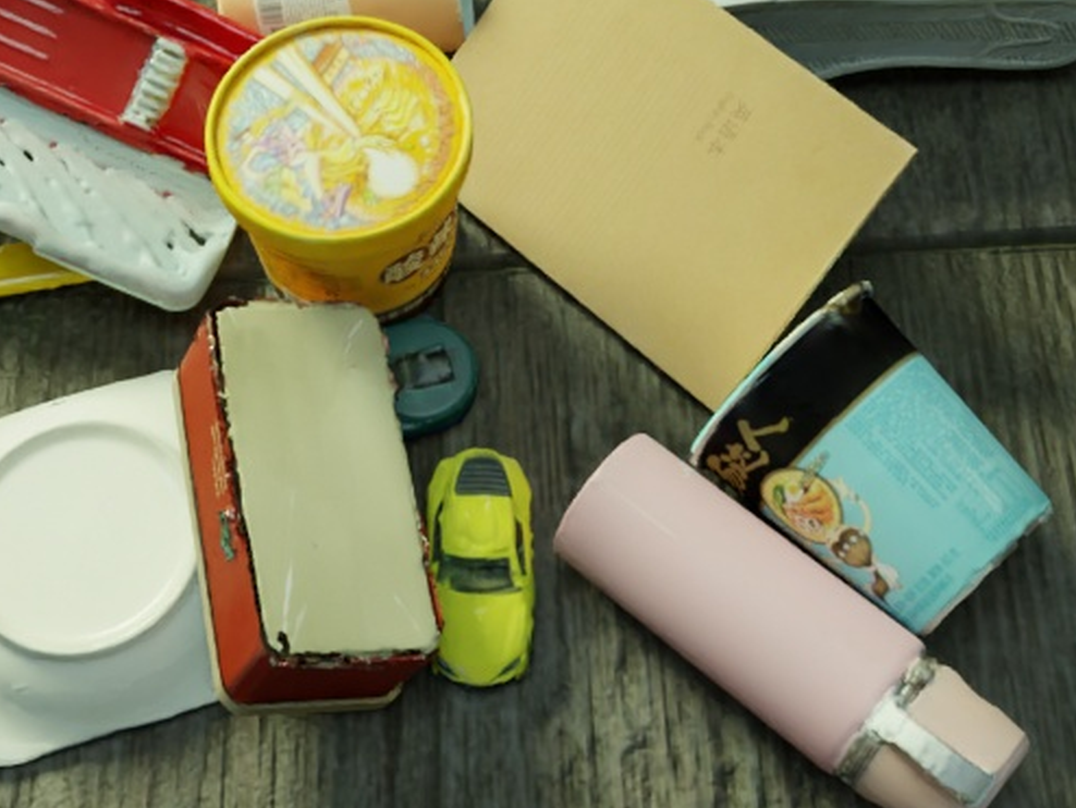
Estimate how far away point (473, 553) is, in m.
0.85
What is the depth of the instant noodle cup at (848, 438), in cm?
83.8
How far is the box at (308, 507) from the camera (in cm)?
85.2
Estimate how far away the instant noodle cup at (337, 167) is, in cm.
92.2
